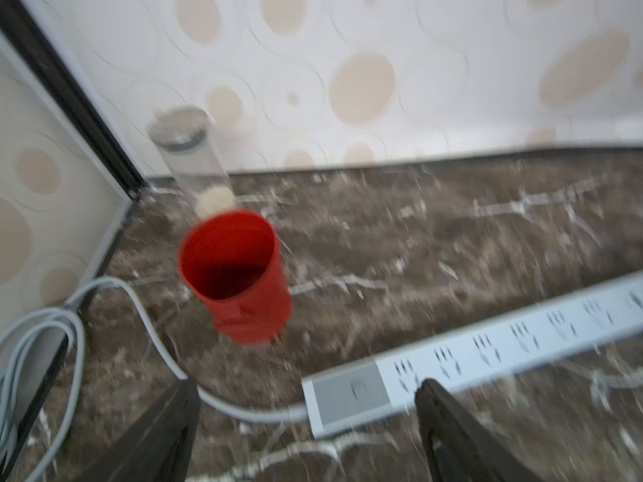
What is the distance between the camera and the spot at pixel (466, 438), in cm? Approximately 6.9 centimeters.
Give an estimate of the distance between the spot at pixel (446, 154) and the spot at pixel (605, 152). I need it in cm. 24.8 centimeters or so.
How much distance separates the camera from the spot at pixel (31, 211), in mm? Around 335 millimeters.
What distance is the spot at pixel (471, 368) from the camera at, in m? I'd estimate 0.267 meters.
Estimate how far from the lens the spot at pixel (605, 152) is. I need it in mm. It's roughly 485 millimeters from the lens.
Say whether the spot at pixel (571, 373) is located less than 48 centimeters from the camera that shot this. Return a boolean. True
